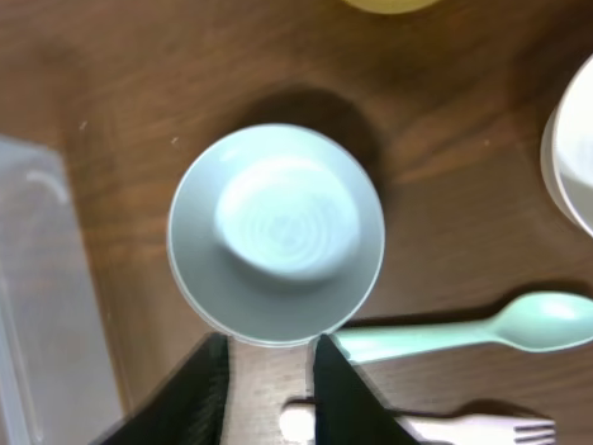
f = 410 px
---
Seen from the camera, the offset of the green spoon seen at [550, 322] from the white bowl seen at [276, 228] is 151 mm right, 51 mm down and 42 mm back.
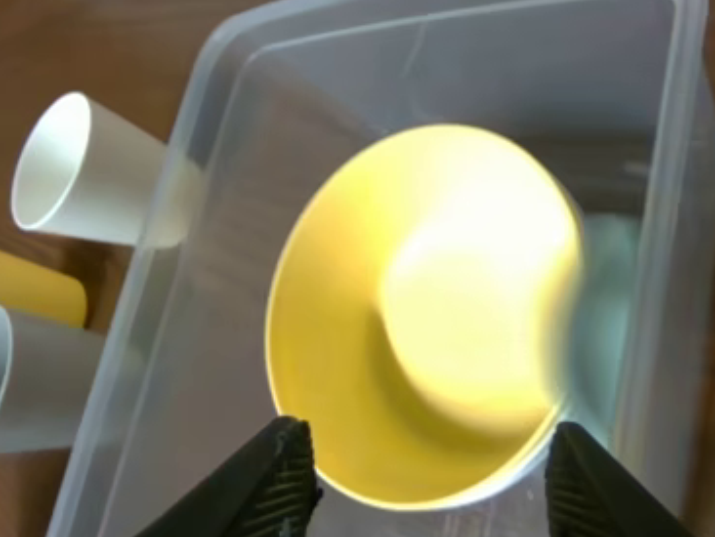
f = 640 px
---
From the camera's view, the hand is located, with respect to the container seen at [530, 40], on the left.
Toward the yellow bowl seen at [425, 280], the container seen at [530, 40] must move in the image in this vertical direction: down.
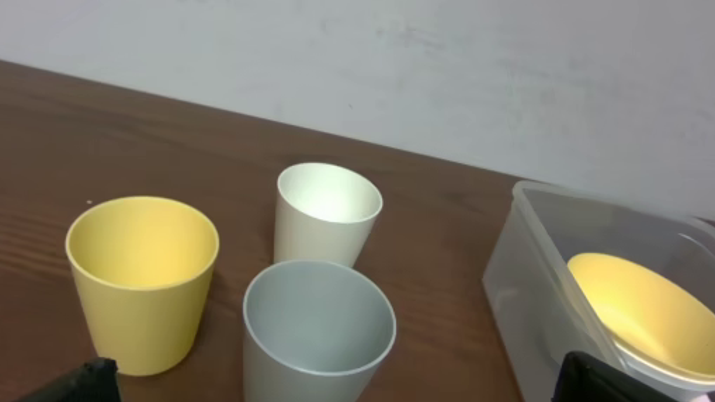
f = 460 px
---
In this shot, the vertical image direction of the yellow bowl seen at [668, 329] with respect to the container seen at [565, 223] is down.
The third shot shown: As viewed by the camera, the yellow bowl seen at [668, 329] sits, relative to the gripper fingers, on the right.
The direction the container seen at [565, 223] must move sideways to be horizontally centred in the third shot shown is left.
